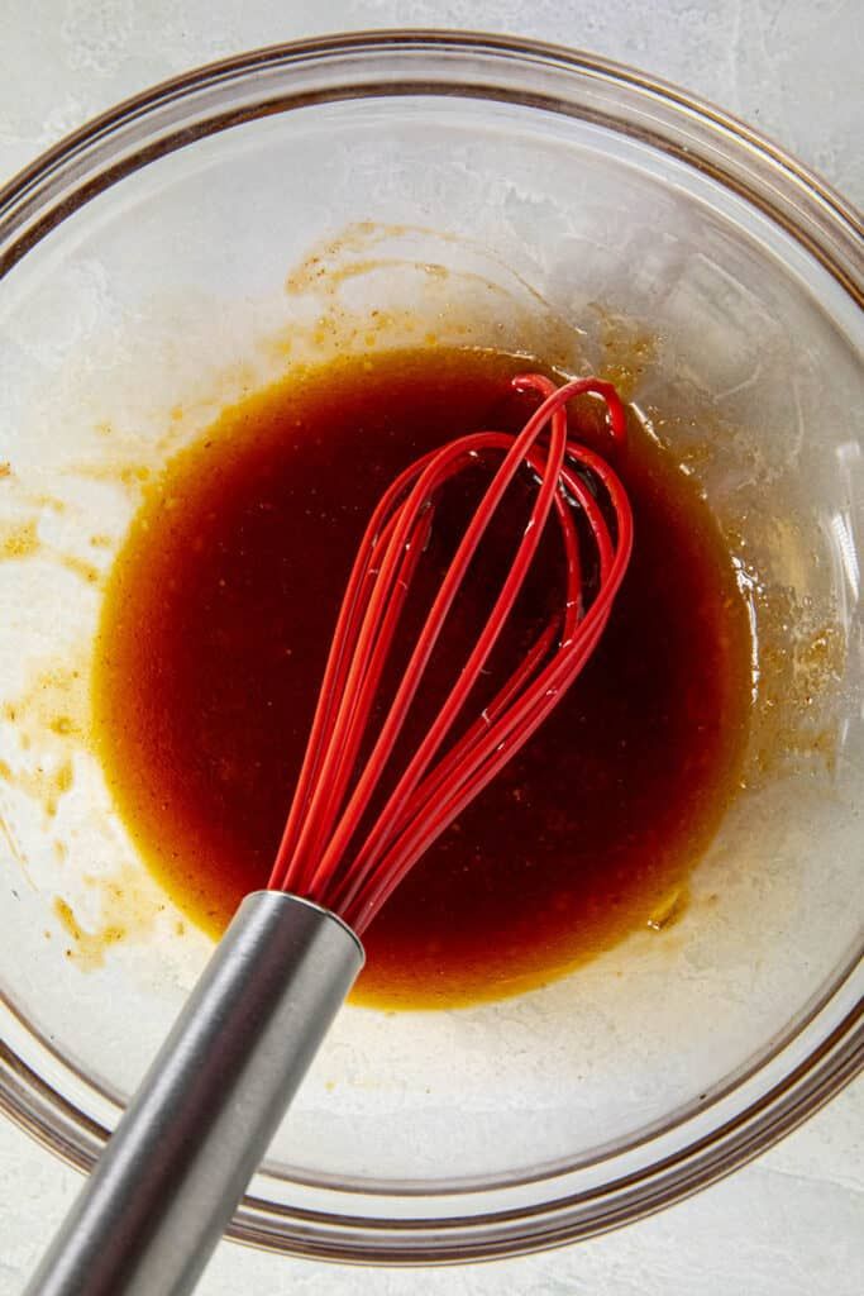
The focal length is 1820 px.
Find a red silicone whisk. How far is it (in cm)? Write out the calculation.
Location: (373, 634)
Opposite edges: (315, 899), (595, 381)
Size in the image = √((595 - 315)² + (899 - 381)²) = 589 px
Physical size ≈ 12.5 cm
Depth = focal length × physical size / size in the image = 1820 × 12.5 / 589 = 38.6 cm
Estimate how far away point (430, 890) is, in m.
0.414
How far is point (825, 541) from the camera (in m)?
0.411
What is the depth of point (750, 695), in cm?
41.8
